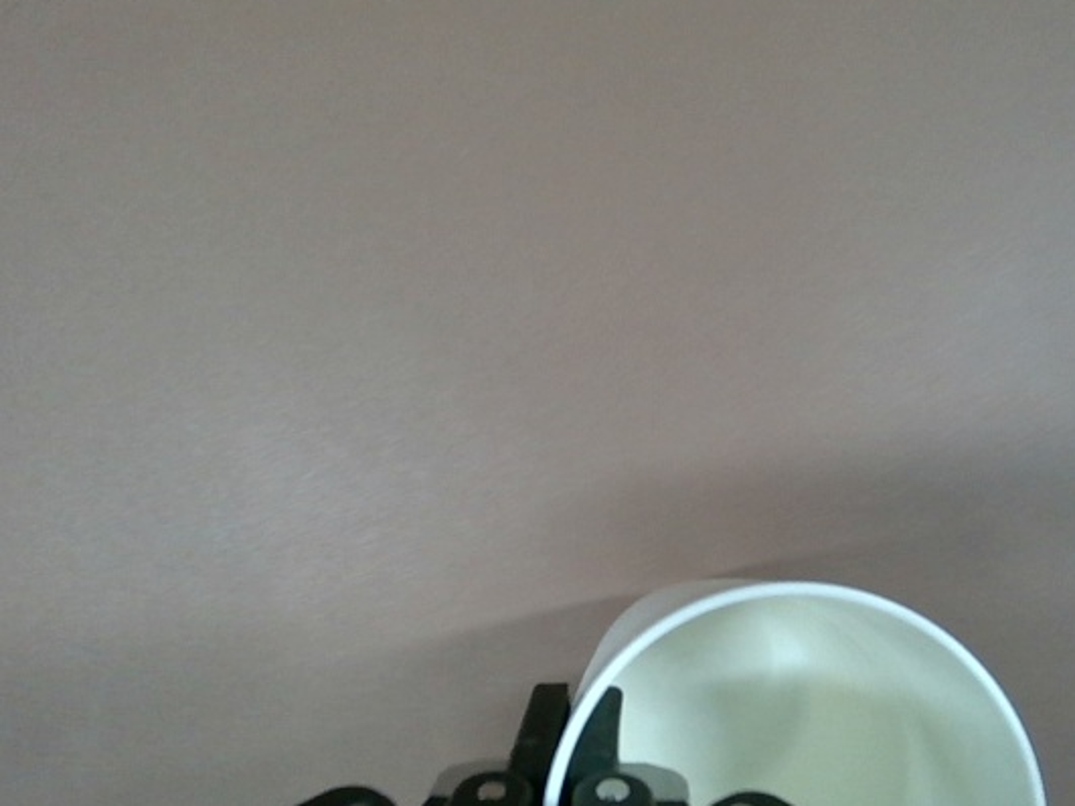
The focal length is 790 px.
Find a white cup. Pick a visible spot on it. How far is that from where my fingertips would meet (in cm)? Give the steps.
Where the fingertips would meet: pixel (572, 761), depth: about 16.4 cm
White cup: pixel (820, 697), depth: about 20.0 cm
Forward = object depth - fingertip depth = 20.0 - 16.4 = 3.6 cm
Right of the fingertips: about 6.1 cm
Down from the fingertips: about -0.3 cm
Straight-line distance = sqrt(forward^2 + right^2 + down^2) = sqrt(3.6^2 + 6.1^2 + (-0.3)^2) = 7.1 cm
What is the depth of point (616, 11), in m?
0.228
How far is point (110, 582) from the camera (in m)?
0.218
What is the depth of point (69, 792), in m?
0.215
